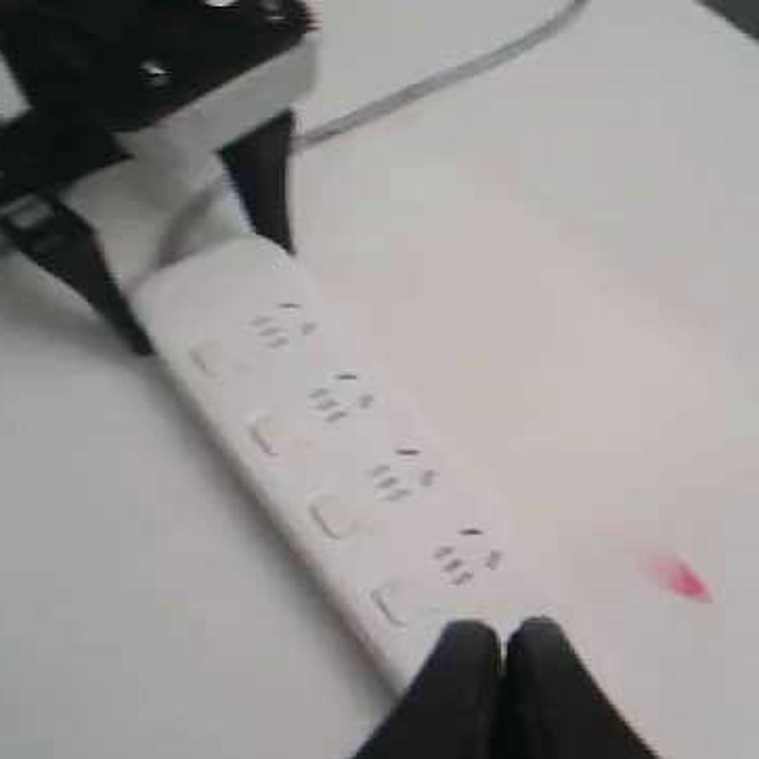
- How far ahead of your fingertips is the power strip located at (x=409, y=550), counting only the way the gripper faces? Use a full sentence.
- The power strip located at (x=409, y=550) lies ahead of the gripper tips, along the gripper axis, by 25.9 centimetres.
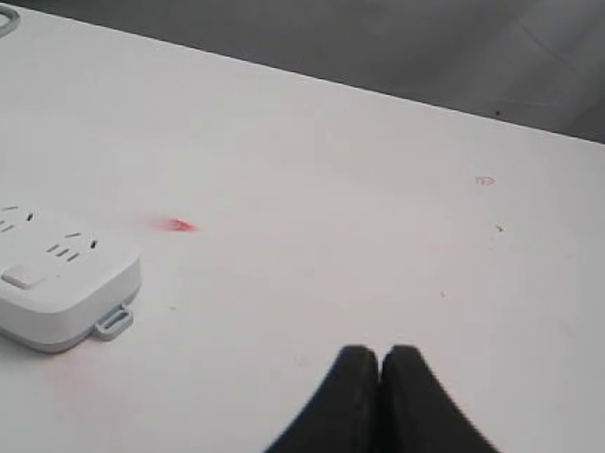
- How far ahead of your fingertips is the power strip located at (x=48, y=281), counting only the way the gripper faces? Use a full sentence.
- The power strip located at (x=48, y=281) lies ahead of the gripper tips, along the gripper axis, by 21.1 centimetres.
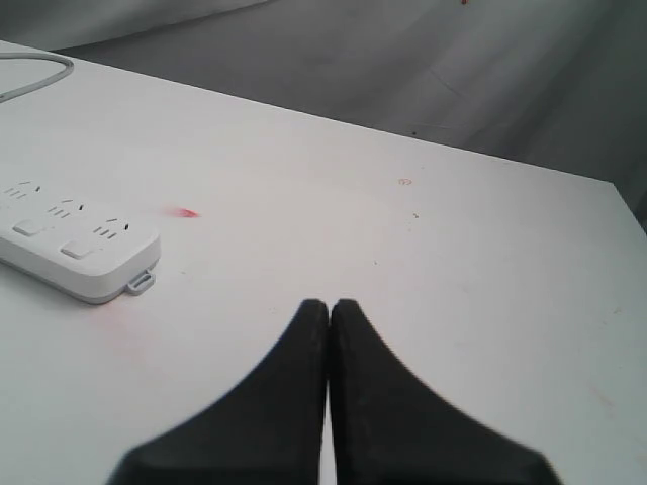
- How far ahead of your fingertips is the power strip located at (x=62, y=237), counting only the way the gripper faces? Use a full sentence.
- The power strip located at (x=62, y=237) lies ahead of the gripper tips, along the gripper axis, by 22.1 centimetres.
